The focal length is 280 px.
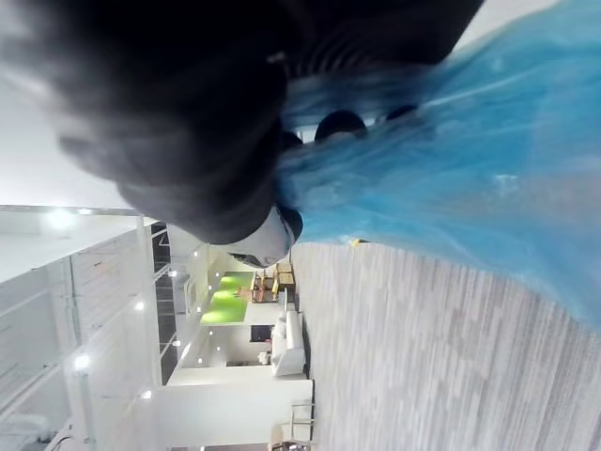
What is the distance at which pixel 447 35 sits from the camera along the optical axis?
0.068 meters

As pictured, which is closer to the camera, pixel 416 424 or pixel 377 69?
pixel 377 69

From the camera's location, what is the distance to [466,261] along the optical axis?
0.110 metres

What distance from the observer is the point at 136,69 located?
0.040 meters

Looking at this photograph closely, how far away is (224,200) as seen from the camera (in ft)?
0.207

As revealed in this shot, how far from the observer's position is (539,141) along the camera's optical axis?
0.096 m

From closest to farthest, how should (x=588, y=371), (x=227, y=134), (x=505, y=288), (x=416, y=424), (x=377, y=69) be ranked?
(x=227, y=134), (x=377, y=69), (x=588, y=371), (x=505, y=288), (x=416, y=424)

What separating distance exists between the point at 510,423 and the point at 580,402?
26.7 cm

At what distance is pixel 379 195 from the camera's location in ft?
0.341

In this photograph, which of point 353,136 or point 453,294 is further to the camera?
point 453,294

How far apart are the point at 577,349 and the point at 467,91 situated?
92.7 centimetres

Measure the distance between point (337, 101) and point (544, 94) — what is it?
0.108 metres

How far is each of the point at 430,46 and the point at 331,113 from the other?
0.030 meters

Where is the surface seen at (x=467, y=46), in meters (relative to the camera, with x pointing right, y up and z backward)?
(0.052, 0.056, -0.084)

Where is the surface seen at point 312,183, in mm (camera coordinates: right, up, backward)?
(6, 18, -95)

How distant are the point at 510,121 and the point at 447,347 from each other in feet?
4.232

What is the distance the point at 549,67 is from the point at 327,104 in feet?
0.363

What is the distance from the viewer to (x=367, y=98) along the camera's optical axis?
8.7cm

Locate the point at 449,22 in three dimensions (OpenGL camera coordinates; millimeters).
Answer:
(36, 49, -65)

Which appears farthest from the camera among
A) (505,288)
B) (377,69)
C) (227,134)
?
(505,288)

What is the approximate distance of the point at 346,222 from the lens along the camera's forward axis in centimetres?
11.5

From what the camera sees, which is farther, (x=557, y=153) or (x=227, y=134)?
(x=557, y=153)

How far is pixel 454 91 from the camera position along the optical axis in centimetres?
8.9
